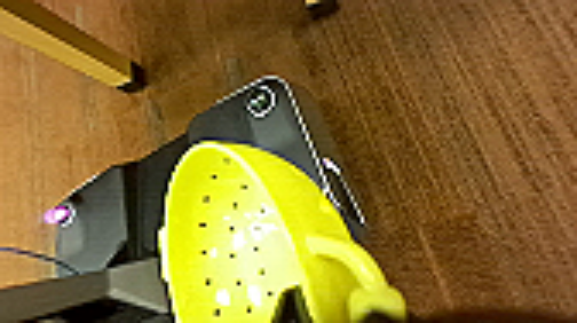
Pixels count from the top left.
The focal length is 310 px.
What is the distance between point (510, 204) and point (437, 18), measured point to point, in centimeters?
45.6 centimeters

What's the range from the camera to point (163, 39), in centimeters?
108.7 centimeters

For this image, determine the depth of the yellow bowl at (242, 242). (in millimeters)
205 millimeters

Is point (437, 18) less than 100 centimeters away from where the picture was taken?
yes

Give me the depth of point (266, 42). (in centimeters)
91.7 centimeters

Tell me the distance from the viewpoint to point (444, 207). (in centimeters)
67.6 centimeters

